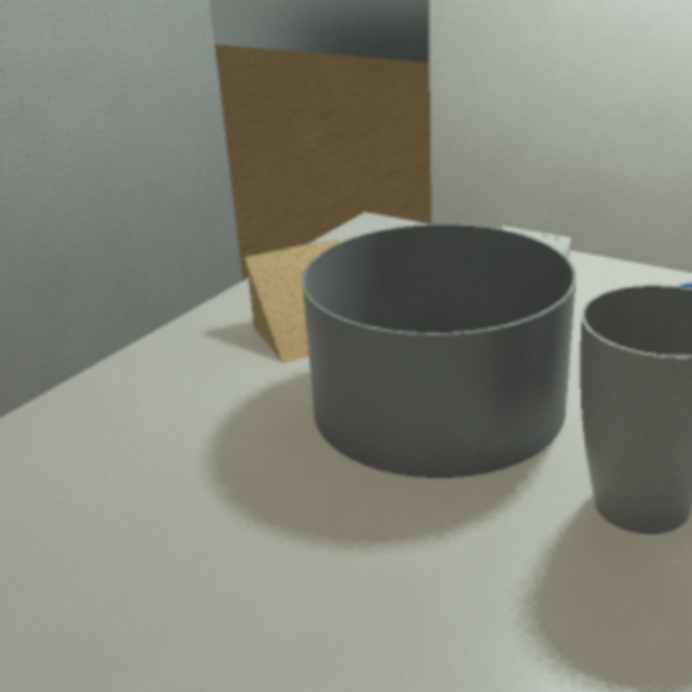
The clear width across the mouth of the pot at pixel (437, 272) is 19 cm.
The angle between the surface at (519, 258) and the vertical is 0 deg.
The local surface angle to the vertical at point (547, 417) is 1 deg.
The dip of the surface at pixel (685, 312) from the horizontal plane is 88 deg.
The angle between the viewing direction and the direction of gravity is 62 deg.
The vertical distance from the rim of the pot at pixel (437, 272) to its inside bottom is 11 cm.
